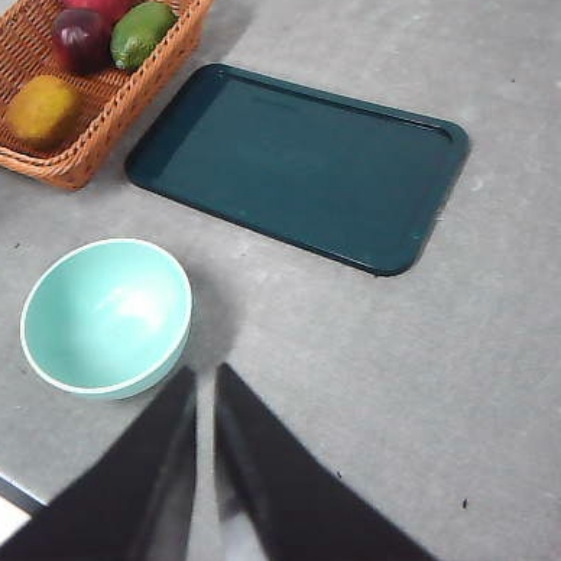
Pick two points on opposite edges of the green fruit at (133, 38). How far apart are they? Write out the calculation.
Physical size: about 7.4 cm
Opposite edges: (113, 59), (167, 5)
Apparent size = sqrt((167 - 113)^2 + (59 - 5)^2) = 76 px
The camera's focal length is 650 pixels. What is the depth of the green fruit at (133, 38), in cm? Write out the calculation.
Depth = focal length * physical size / apparent size = 650 * 7.4 / 76 = 63.3 cm
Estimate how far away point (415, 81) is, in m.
0.60
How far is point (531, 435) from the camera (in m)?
0.41
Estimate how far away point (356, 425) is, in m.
0.43
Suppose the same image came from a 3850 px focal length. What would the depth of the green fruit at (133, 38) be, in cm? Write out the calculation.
Depth = focal length * physical size / apparent size = 3850 * 7.4 / 76 = 374.9 cm
